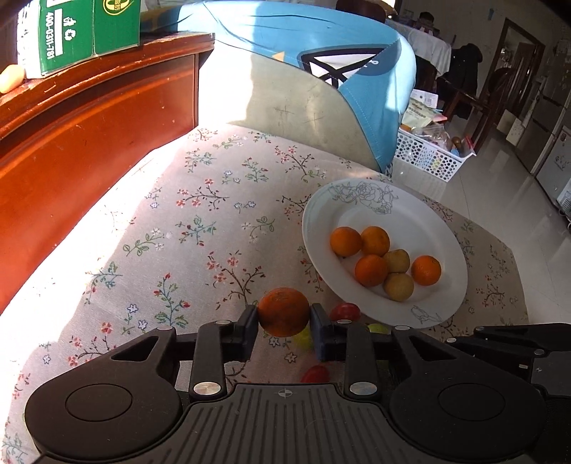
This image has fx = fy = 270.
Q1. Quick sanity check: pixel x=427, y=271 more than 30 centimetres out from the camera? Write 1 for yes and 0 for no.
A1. 0

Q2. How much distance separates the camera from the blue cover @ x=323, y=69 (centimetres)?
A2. 29.6 centimetres.

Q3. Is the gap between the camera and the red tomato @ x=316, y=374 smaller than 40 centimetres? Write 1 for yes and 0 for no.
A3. 1

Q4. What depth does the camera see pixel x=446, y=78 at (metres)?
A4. 1.647 metres.

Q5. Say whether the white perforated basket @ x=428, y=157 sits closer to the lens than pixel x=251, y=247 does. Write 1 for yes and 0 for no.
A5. 0

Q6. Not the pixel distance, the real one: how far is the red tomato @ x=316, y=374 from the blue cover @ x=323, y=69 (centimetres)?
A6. 34.9 centimetres.

